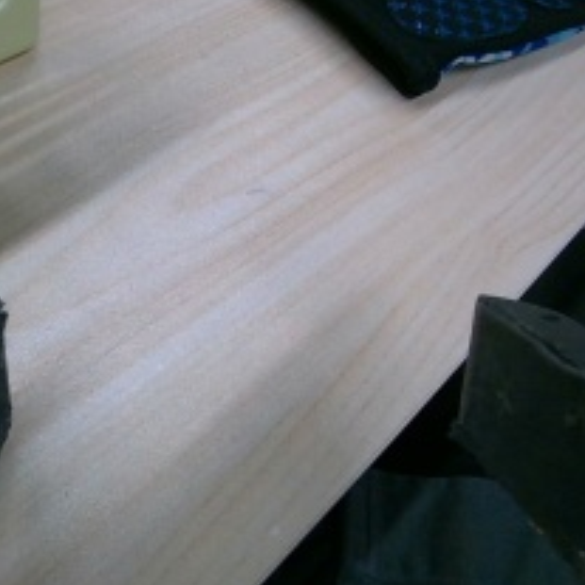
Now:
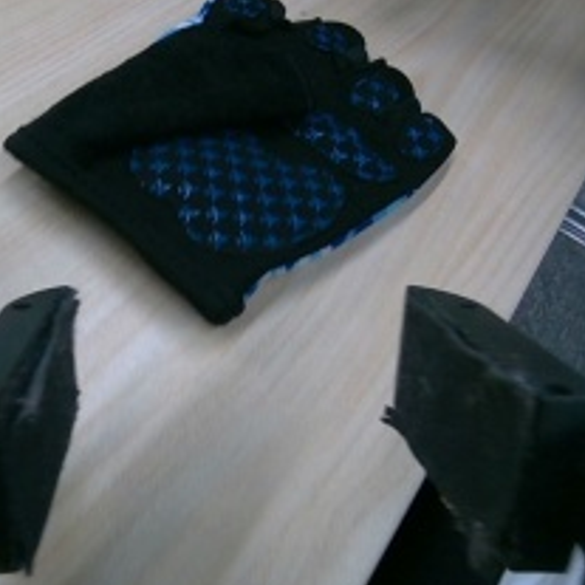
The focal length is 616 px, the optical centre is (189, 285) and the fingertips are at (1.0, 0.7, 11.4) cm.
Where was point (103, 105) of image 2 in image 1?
out of view
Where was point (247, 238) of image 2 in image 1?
[445, 29]
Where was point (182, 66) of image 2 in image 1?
out of view
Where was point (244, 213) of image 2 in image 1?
[442, 12]
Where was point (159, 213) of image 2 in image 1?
[373, 0]
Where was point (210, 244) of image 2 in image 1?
[413, 30]
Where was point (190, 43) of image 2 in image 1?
out of view
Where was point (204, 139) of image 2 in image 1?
out of view
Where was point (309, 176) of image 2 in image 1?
out of view
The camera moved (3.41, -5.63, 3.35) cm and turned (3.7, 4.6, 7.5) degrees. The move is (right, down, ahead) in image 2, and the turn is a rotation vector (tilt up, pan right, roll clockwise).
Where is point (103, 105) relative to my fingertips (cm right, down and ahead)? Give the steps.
Same point in image 1: out of view, so can't triangulate
Depth by eye ~ 15.9 cm
Right of the camera = (x - centre x) * depth / focal length = (103 - 189) * 15.9 / 616 = -2.2 cm
Down from the camera = (y - centre y) * depth / focal length = (105 - 285) * 15.9 / 616 = -4.6 cm
Offset = (right, down, depth) - fingertips = (-2.2, -4.6, 15.9) - (1.0, 0.7, 11.4) = (-3.2, -5.3, 4.5) cm
Between the fingers? no
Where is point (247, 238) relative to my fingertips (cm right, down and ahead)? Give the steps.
Same point in image 1: (445, 29)
Lens distortion: small
With the camera's turn undone = (445, 29) rotated by (-3.7, -4.6, -7.5) degrees = (352, 54)
Shift in y = 54 - 238 = -184 px
Pixels from centre = 54 - 285 = -231 px
Depth = (focal length * move down - pixels from centre * move ahead) / shift = (616 * (-5.63) - (-231) * 3.35) / (-184) = (-3468.08 - (-773.85)) / (-184) = -2694.23 / (-184) = 14.6 cm
Right of the camera = (x - centre x) * depth / focal length = (247 - 189) * 14.6 / 616 = 1.4 cm
Down from the camera = (y - centre y) * depth / focal length = (238 - 285) * 14.6 / 616 = -1.1 cm
Offset = (right, down, depth) - fingertips = (1.4, -1.1, 14.6) - (1.0, 0.7, 11.4) = (0.4, -1.8, 3.2) cm
Between the fingers? no
